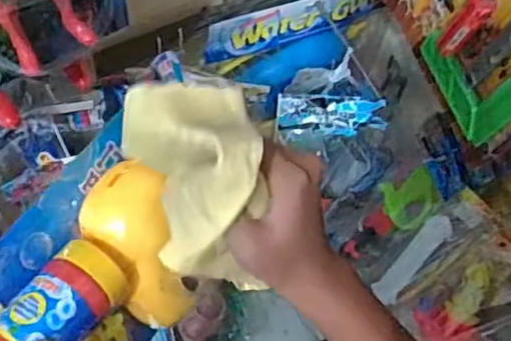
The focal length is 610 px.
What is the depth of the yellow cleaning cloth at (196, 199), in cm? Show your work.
Endpoints: (194, 82), (194, 277)
Actual size ≈ 11.1 cm
Size in pixels = 277 - 82 = 195 px
Depth = focal length · actual size / size in pixels = 610 · 11.1 / 195 = 34.7 cm
